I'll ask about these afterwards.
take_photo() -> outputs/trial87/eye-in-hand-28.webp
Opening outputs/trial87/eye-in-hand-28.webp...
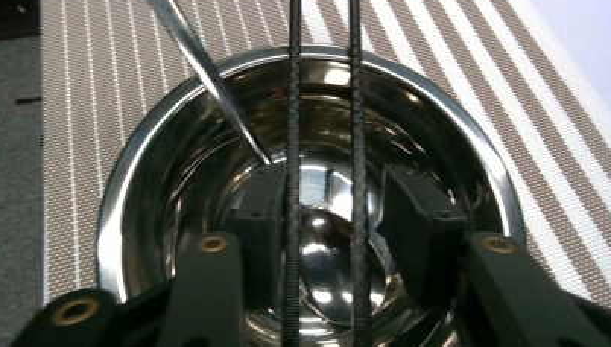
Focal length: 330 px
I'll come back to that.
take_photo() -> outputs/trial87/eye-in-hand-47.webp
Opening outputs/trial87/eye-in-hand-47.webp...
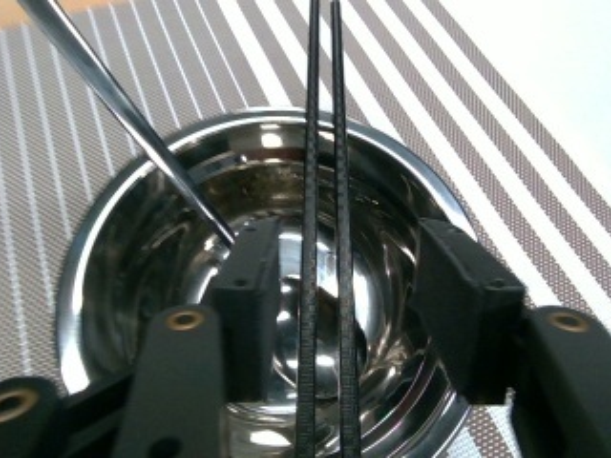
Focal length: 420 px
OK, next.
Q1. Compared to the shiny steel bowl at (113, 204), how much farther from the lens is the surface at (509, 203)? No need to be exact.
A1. Around 6 centimetres

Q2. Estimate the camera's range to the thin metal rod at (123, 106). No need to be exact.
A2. Around 14 centimetres

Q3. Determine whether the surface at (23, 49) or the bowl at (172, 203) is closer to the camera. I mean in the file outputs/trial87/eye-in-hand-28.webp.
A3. The bowl at (172, 203)

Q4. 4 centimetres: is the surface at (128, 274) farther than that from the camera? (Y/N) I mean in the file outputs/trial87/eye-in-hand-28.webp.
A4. Y

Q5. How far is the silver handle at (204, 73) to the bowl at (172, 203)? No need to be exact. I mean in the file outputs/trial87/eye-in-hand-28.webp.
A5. Around 5 centimetres

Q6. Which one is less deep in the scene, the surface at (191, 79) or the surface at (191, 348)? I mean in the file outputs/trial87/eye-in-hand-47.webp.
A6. The surface at (191, 348)

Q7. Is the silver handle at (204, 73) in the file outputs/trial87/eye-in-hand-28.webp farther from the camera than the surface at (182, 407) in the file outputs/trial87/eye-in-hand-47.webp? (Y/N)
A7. Y

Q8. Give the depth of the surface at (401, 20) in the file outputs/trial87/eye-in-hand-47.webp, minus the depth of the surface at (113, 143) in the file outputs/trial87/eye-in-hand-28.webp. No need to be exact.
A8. 9 centimetres

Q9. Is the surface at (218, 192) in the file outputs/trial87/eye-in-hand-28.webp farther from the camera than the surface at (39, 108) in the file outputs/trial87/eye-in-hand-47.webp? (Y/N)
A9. N

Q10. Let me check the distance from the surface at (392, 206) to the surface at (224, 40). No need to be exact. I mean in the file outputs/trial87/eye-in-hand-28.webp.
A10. Around 15 centimetres

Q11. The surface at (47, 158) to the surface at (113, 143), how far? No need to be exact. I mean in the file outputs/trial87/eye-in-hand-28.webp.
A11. Around 3 centimetres

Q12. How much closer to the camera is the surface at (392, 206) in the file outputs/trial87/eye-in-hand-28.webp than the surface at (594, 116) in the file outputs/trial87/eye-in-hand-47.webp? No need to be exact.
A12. 14 centimetres

